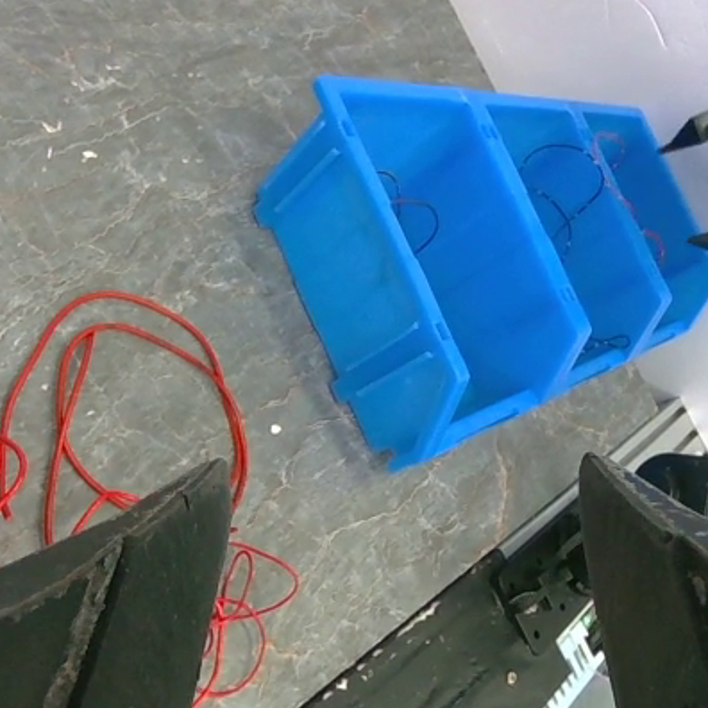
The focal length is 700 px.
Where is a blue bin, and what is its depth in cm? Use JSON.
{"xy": [431, 306], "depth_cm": 40.9}
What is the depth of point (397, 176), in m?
0.550
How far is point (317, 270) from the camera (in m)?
0.475
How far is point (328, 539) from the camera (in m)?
0.444
